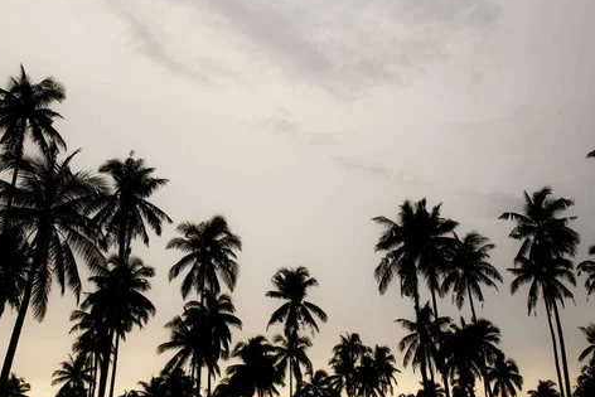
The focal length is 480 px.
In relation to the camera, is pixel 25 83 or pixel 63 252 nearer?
pixel 63 252

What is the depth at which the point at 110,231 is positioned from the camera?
33.0 meters

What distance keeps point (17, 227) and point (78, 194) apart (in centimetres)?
329

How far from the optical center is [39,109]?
30.6 meters

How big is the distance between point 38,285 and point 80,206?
463 cm

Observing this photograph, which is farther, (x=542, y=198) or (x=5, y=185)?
(x=542, y=198)

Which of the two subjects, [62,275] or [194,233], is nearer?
[62,275]

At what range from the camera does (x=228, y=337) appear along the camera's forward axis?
43346mm

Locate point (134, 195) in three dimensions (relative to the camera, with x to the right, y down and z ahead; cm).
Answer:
(-1116, -14, 3347)

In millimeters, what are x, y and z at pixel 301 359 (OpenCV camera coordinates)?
(487, 16976, 49913)

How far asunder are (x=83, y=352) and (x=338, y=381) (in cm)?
3295

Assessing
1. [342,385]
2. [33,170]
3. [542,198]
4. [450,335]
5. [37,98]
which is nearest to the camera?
[33,170]

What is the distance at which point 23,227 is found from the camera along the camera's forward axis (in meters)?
25.2

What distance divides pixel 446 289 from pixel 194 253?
2347cm

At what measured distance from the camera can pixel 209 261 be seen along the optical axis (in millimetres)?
41909

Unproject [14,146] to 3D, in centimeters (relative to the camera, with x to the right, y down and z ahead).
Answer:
(-1731, -313, 3035)

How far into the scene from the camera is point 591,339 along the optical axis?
57705 mm

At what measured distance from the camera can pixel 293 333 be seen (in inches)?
1921

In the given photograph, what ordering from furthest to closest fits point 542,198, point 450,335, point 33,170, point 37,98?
point 450,335, point 542,198, point 37,98, point 33,170

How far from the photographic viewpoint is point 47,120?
30.8 metres

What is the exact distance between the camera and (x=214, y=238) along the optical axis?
42275 millimetres

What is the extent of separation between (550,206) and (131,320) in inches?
1420

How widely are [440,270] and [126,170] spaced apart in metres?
24.6
